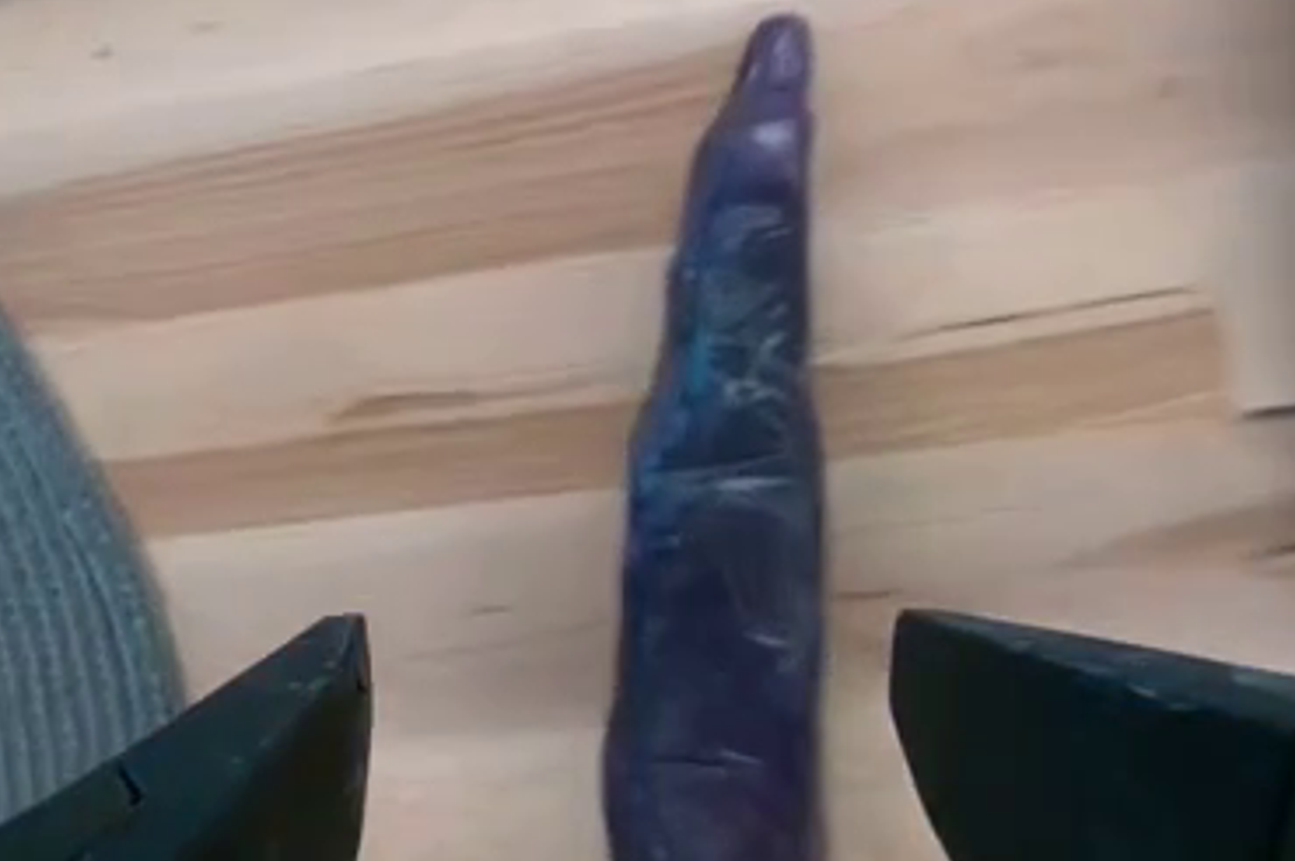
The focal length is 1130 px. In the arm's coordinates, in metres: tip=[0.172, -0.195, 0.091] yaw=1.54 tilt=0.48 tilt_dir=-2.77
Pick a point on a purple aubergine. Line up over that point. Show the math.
Purple aubergine: at (726, 533)
Where the gripper would land: (688, 614)
Error right in the picture ≈ 0.007 m
Error up in the picture ≈ 0.013 m
Picture right, in the arm's axes = (cos(yaw), sin(yaw)) = (cos(1.54), sin(1.54)) = (0.031, 1.000)
Picture up, in the arm's axes = (-sin(yaw), cos(yaw)) = (-1.000, 0.031)
Move = error right × picture right + error up × picture up = 0.007 × (0.031, 1.000) + 0.013 × (-1.000, 0.031) = (-0.013, 0.007) m
Goal = tip + move = (0.172, -0.195) + (-0.013, 0.007) = (0.159, -0.188) m
Distance to move = √((-0.013)² + 0.007²) = 0.015 m
Already lined up (within 0.02 m)? 0.015 < 0.02, so yes
